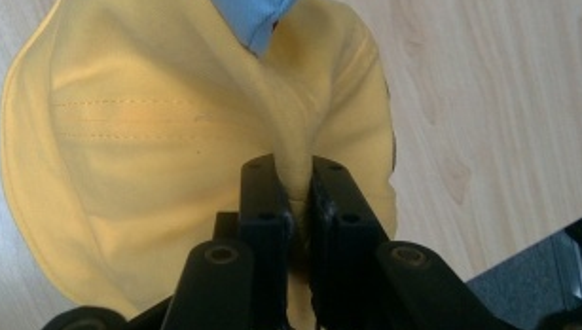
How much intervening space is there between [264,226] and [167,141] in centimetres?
6.2

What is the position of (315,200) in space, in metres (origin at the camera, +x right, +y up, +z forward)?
(0.005, -0.008, 0.093)

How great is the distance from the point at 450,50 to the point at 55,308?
32.5cm

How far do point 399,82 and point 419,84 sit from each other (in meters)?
0.018

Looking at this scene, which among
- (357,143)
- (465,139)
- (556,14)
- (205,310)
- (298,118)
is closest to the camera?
(205,310)

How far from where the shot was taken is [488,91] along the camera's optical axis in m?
0.342

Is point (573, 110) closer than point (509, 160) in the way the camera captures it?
No

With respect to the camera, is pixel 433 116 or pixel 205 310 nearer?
pixel 205 310

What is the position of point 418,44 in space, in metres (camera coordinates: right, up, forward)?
(0.093, 0.089, 0.316)

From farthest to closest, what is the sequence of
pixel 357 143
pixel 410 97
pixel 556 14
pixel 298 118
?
pixel 556 14
pixel 410 97
pixel 357 143
pixel 298 118

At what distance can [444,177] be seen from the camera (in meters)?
0.330

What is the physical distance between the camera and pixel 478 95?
0.339 meters

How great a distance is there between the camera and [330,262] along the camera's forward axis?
8.0cm

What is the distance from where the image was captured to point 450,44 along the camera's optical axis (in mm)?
326

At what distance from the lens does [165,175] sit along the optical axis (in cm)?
12.9

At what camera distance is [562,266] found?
1278mm

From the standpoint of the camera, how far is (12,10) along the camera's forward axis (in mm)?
213

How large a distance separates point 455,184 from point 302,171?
10.52 inches

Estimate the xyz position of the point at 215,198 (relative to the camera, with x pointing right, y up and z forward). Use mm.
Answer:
(-24, -11, 129)

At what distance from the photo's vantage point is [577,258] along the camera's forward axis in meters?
1.288

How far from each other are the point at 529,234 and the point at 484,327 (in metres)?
0.356

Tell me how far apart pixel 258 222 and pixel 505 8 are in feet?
1.137

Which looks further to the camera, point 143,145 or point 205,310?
point 143,145
